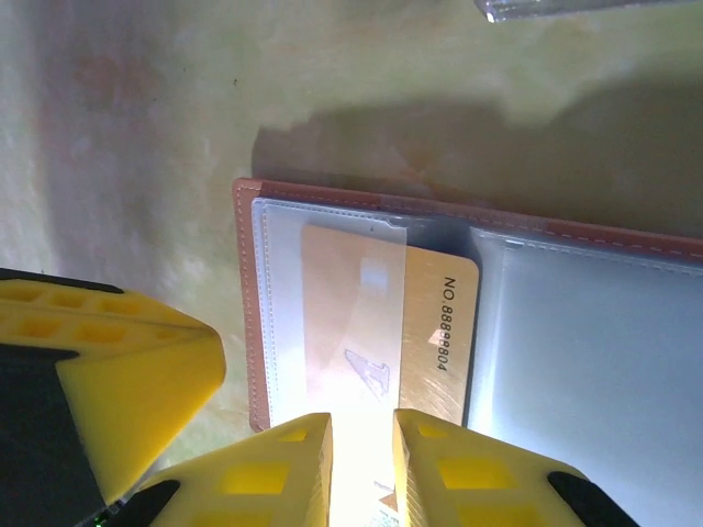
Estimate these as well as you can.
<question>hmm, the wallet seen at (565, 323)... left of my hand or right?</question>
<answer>right</answer>
